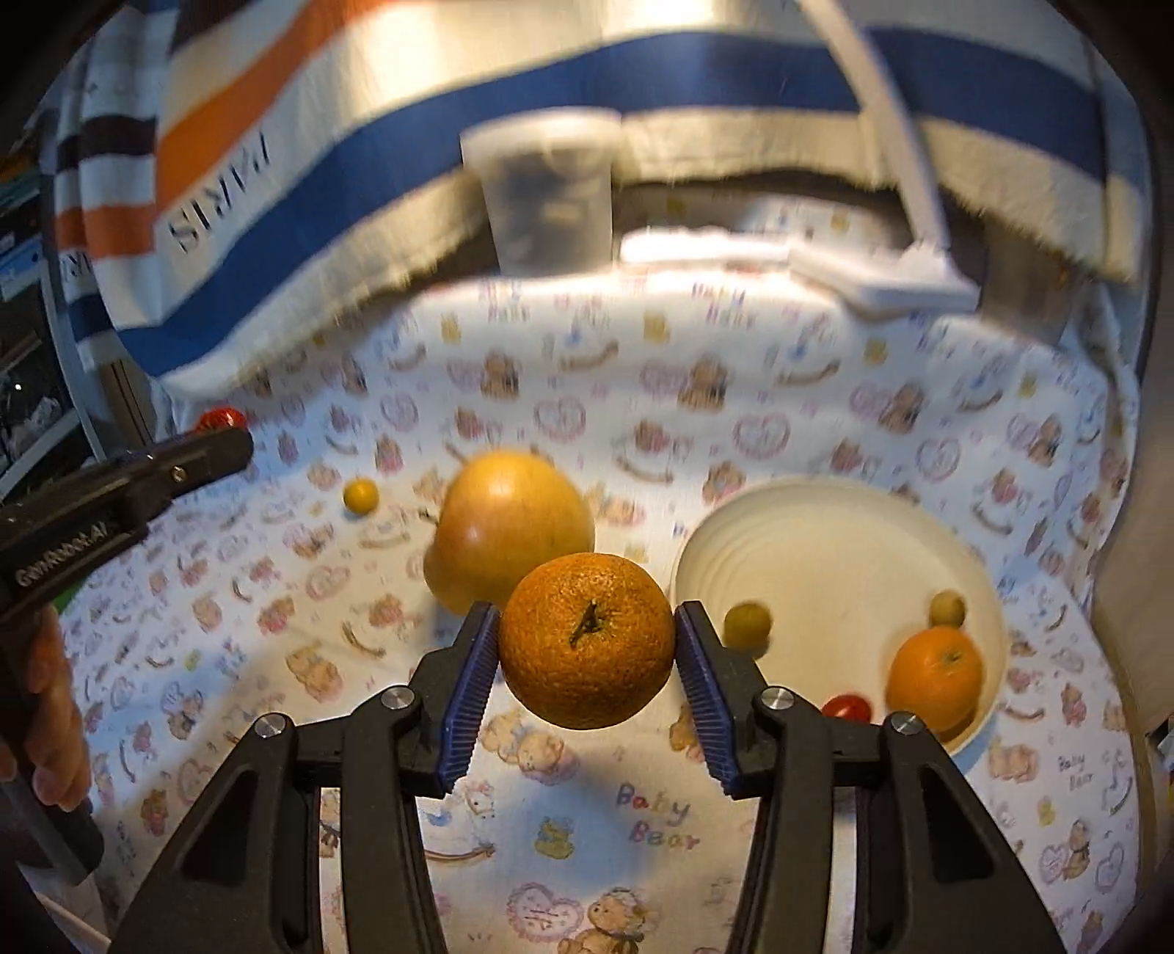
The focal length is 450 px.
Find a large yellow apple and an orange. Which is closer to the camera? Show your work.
Large yellow apple: pixel (511, 514), depth: about 18.4 cm
Orange: pixel (588, 634), depth: about 10.3 cm
Compare the depths: 10.3 < 18.4
Closer: orange
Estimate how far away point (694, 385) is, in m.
0.262
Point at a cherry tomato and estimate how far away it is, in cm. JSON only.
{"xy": [853, 707], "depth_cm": 15.1}
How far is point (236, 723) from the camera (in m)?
0.172
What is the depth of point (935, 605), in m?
0.189
